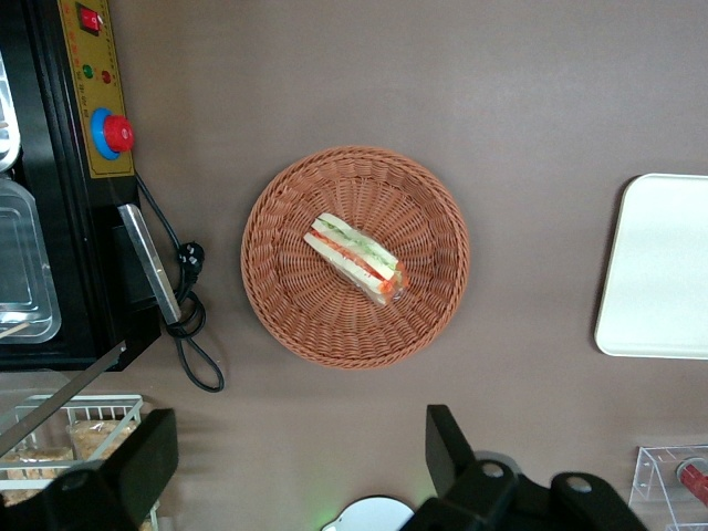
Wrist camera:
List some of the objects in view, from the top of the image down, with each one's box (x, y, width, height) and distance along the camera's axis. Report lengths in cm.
- black oven: [0, 0, 160, 371]; 46.9 cm
- round wicker basket: [241, 146, 228, 222]; 61.4 cm
- white rectangular tray: [595, 174, 113, 184]; 61.7 cm
- clear plastic container: [0, 178, 61, 166]; 50.1 cm
- wrapped sandwich: [304, 212, 104, 93]; 50.4 cm
- white wire basket: [0, 395, 158, 135]; 66.9 cm
- packaged bread: [69, 419, 67, 41]; 65.3 cm
- clear acrylic box: [629, 445, 79, 86]; 70.6 cm

